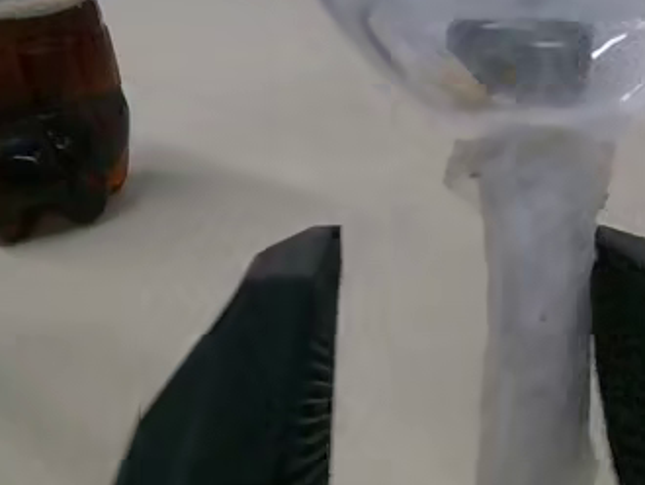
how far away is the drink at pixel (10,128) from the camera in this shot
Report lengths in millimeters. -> 286 millimeters.
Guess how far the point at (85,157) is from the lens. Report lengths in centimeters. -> 29.9 centimeters.
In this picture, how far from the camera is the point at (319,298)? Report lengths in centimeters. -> 7.7 centimeters.
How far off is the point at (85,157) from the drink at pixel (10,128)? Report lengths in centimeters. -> 2.8 centimeters.
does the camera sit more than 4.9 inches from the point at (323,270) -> Nope.
